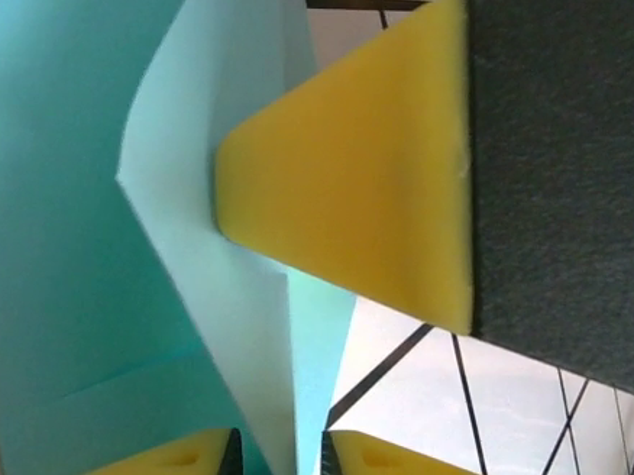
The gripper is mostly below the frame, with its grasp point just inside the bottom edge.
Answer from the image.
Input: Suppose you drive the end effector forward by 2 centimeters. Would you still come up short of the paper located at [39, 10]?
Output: yes
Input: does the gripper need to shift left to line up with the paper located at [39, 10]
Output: yes
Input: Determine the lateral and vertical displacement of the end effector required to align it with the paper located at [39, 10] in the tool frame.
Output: left: 3.9 centimeters; up: 6.6 centimeters
